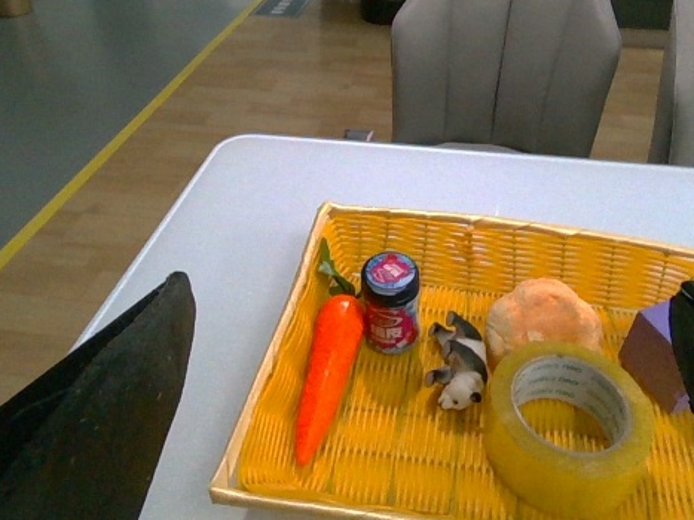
- where's the tape at (559, 480) from the tool tip, lateral vertical and depth
Reply in plain English.
- Roughly 108 mm to the right, 279 mm down and 143 mm forward.
- Is the basket at (397, 458) beyond where the jaws end up after a 330 mm advance along their pointing direction?
- nope
